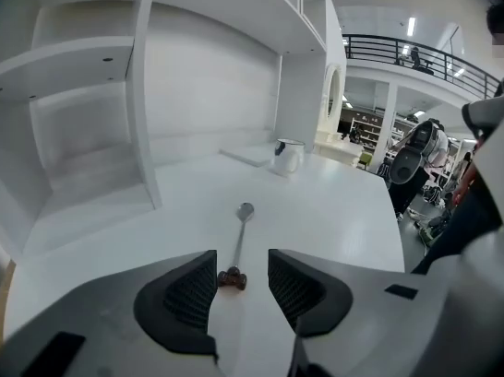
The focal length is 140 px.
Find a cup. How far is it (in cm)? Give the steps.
Position in the image: (289, 153)
Endpoints: (284, 175), (291, 139)
Size in the image = √((291 - 284)² + (175 - 139)²) = 37 px
Physical size ≈ 9.4 cm
Depth = focal length · physical size / size in the image = 140 · 9.4 / 37 = 35.6 cm
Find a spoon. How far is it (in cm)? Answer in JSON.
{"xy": [232, 277], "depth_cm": 12.2}
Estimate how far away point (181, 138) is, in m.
0.418
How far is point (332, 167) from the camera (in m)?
0.490
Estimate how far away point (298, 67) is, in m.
0.545
